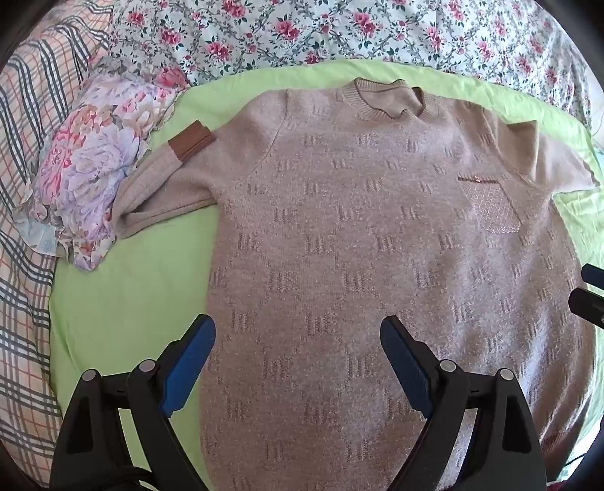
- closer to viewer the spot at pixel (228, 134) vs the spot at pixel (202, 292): the spot at pixel (202, 292)
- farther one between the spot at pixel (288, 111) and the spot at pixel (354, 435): the spot at pixel (288, 111)
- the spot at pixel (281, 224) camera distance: 24.7 centimeters
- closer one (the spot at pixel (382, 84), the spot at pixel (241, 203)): the spot at pixel (241, 203)
